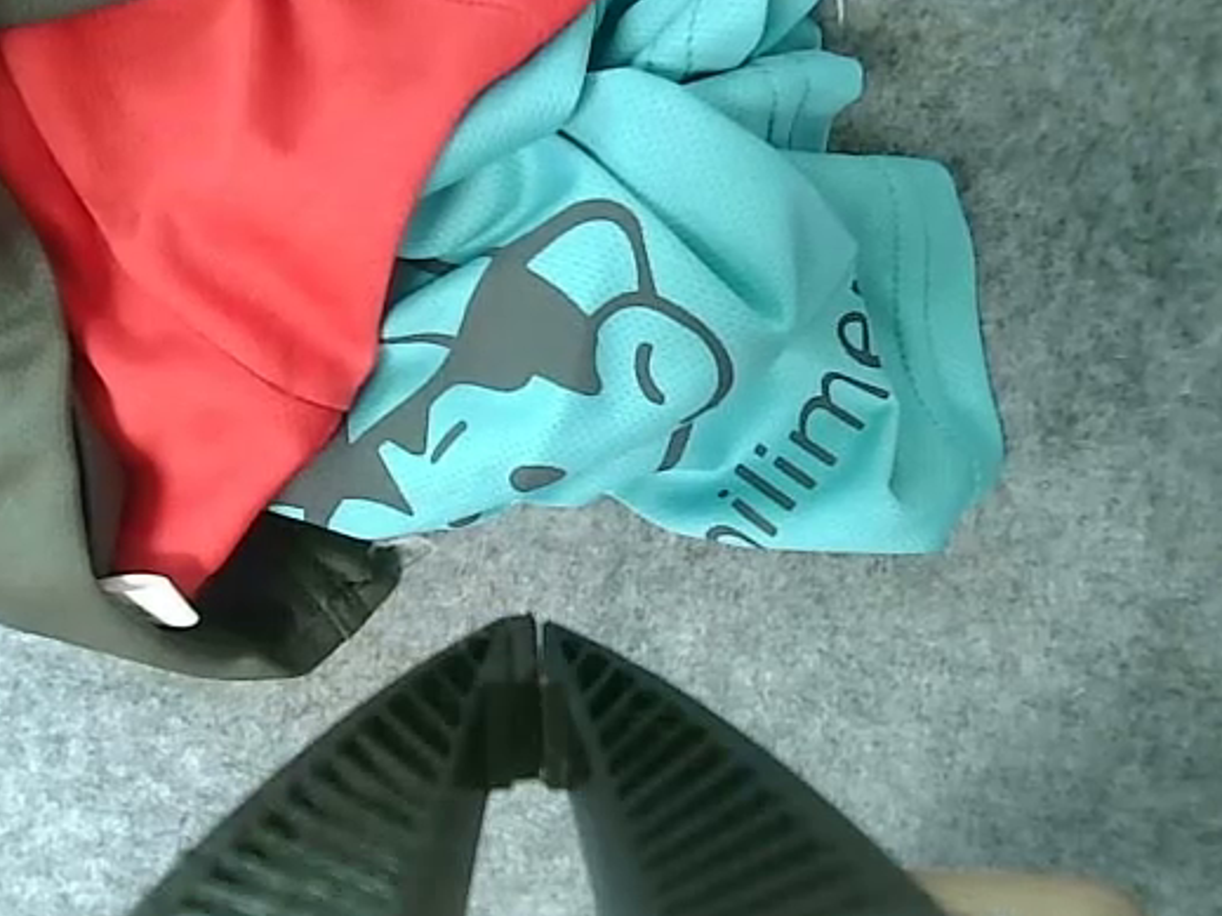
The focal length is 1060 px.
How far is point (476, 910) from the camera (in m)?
0.261
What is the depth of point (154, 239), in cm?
18.3
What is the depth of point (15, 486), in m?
0.182
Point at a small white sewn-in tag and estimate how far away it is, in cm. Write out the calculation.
Position in the image: (147, 592)
Opposite edges: (118, 575), (197, 621)
Size in pixels = √((197 - 118)² + (621 - 575)²) = 91 px
Physical size ≈ 1.6 cm
Distance = focal length × physical size / size in pixels = 1060 × 1.6 / 91 = 18.6 cm
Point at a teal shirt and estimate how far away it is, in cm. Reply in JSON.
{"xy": [686, 314], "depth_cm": 17.8}
